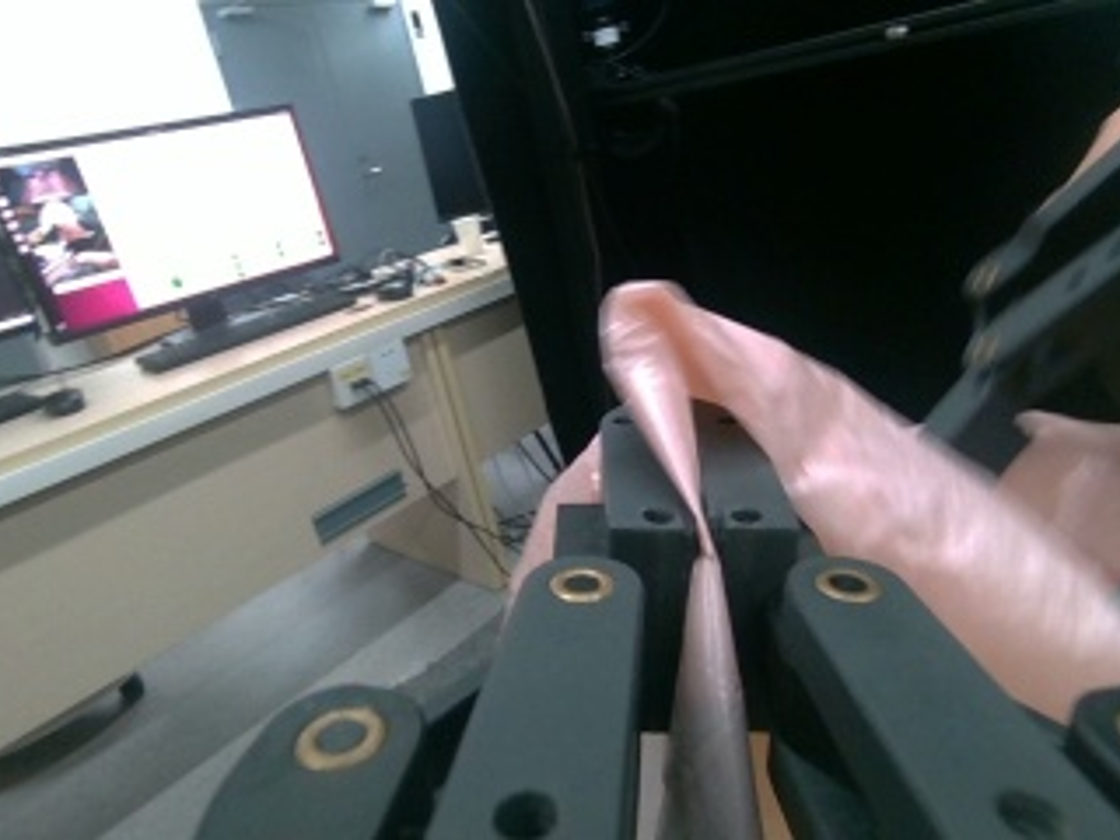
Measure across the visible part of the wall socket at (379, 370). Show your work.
True span: about 16.1 cm
Endpoints: (334, 391), (407, 358)
Span in pixels = sqrt((407 - 334)^2 + (391 - 358)^2) = 80 px
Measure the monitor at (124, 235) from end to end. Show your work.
True span: about 58.9 cm
Endpoints: (15, 252), (320, 206)
Span in pixels = sqrt((320 - 15)^2 + (252 - 206)^2) = 308 px
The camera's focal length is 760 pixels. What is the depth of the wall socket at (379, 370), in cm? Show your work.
Depth = focal length * true span / span in pixels = 760 * 16.1 / 80 = 153.0 cm
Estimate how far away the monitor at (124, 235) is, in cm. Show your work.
Depth = focal length * true span / span in pixels = 760 * 58.9 / 308 = 145.3 cm
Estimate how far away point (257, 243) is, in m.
1.658
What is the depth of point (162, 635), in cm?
129.2
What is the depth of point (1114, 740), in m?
0.053
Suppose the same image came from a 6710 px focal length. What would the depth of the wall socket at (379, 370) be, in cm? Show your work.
Depth = focal length * true span / span in pixels = 6710 * 16.1 / 80 = 1350.4 cm
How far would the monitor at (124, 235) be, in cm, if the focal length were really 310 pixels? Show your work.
Depth = focal length * true span / span in pixels = 310 * 58.9 / 308 = 59.3 cm
